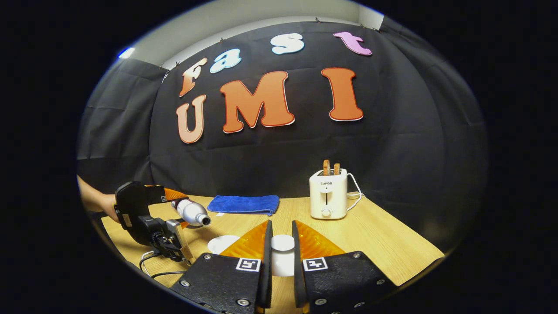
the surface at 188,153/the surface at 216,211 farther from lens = The surface at 188,153.
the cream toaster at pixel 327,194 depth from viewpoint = 37.8 centimeters.
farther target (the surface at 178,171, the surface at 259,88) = The surface at 178,171.
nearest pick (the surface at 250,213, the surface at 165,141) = The surface at 250,213.
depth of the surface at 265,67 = 54.1 centimeters.
